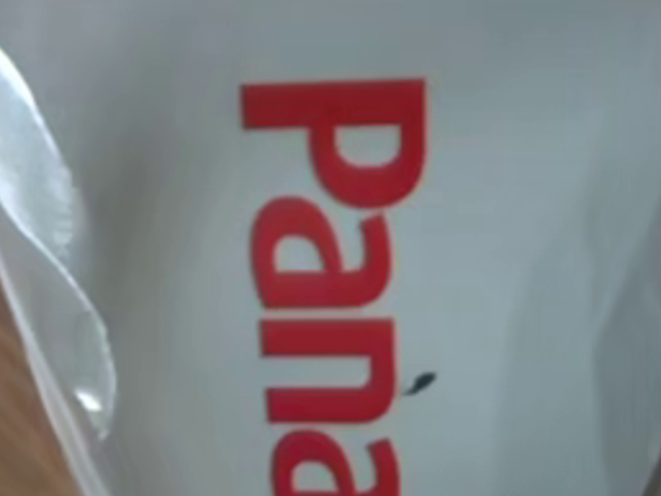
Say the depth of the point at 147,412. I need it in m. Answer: 0.062m
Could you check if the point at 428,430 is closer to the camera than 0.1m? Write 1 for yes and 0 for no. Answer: 1
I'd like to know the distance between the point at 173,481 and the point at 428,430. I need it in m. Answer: 0.020m
